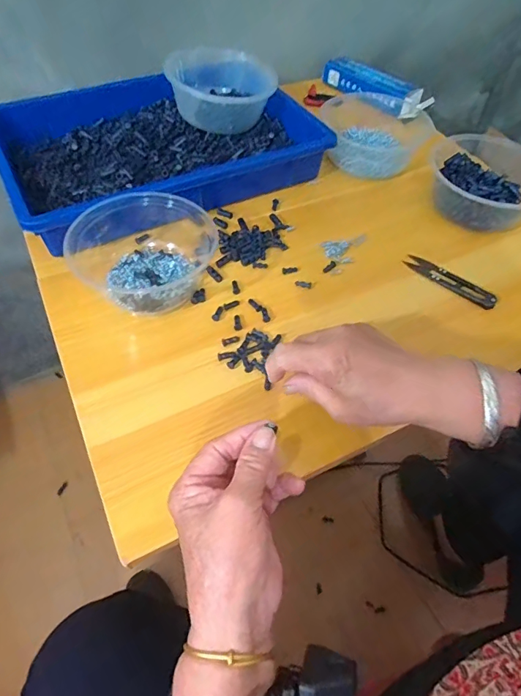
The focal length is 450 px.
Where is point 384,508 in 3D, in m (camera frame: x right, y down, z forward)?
(0.231, 0.299, 0.831)

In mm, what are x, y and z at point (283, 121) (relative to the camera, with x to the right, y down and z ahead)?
(31, -306, 603)

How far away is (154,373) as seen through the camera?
0.400 m

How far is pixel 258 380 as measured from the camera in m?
0.392

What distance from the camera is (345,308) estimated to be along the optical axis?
0.456m

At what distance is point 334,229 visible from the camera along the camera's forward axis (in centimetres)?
52.1

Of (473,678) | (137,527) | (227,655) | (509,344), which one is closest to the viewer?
(227,655)

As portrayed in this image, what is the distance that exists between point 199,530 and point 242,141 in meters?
0.516

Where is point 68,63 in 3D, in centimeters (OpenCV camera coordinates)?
(-25.8, -38.2, 59.9)

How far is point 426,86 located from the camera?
95.5 cm

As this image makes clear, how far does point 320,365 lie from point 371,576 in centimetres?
61.3

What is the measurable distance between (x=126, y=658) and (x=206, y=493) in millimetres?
195

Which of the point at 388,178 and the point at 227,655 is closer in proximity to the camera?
the point at 227,655

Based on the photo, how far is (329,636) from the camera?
28.17 inches

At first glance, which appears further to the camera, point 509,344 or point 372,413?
point 509,344

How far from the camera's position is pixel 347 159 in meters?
0.574

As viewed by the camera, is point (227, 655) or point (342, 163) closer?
point (227, 655)

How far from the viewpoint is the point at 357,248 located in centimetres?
50.5

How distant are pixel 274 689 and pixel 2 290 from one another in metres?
0.783

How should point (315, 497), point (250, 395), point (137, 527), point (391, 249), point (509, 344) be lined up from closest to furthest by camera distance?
point (137, 527), point (250, 395), point (509, 344), point (391, 249), point (315, 497)

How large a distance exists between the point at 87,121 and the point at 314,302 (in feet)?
1.340

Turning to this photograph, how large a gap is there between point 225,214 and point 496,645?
0.465 meters

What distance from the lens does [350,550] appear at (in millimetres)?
789
